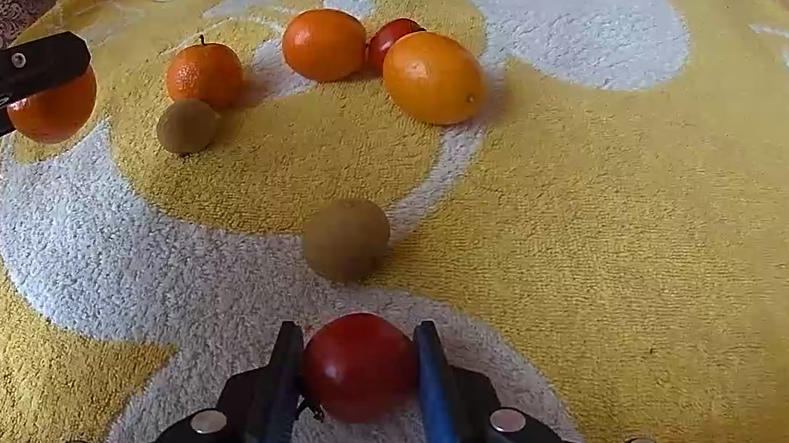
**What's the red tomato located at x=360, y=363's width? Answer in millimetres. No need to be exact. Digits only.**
27

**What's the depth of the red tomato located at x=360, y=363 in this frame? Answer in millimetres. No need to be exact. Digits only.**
106

